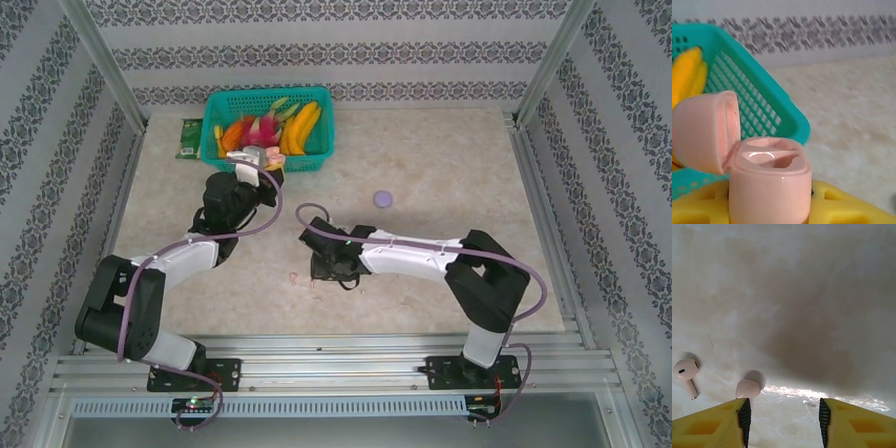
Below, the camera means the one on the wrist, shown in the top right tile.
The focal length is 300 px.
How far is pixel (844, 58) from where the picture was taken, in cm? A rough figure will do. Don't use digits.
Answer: sixty-seven centimetres
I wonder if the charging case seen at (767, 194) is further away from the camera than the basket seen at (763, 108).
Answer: no
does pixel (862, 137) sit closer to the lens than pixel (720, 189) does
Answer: no
